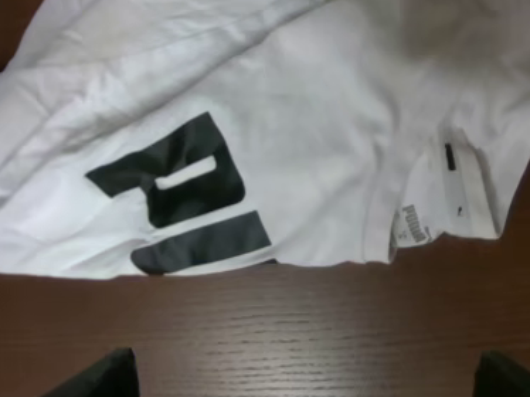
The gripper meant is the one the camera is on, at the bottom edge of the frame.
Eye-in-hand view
left or right for the white fabric at (347, 64)
Format: JSON Answer: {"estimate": "right"}
How far does the hand have to reach forward to get level with the white fabric at (347, 64)? (Unit: inches) Roughly is fine. Format: JSON Answer: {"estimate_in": 7}
What's the end-effector-frame vertical offset between the gripper's line and the white fabric at (347, 64)? (Unit: inches) Roughly is fine. Format: JSON Positive means down. Answer: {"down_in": -2}
